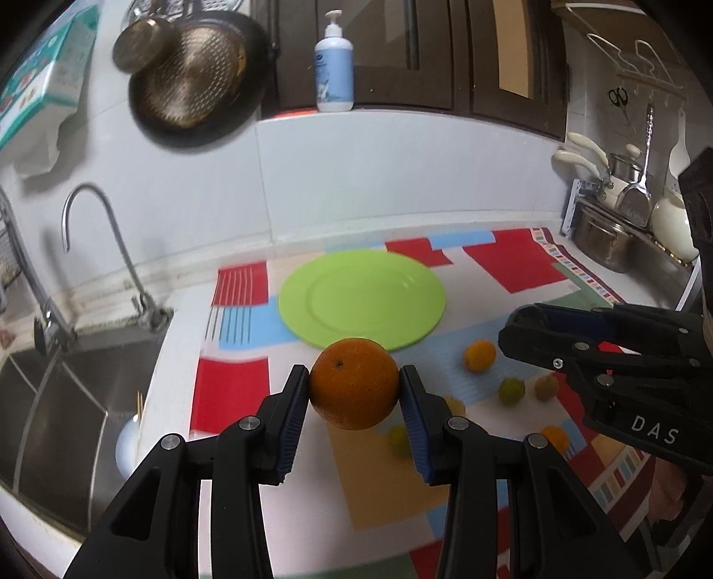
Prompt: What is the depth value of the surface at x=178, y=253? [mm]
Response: Measured from the camera, the surface at x=178, y=253 is 403mm away.

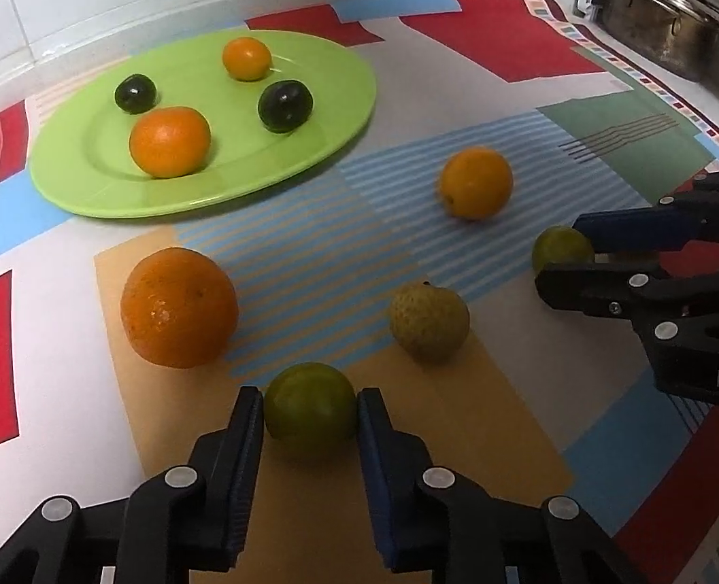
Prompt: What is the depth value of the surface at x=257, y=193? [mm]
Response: Measured from the camera, the surface at x=257, y=193 is 192mm away.

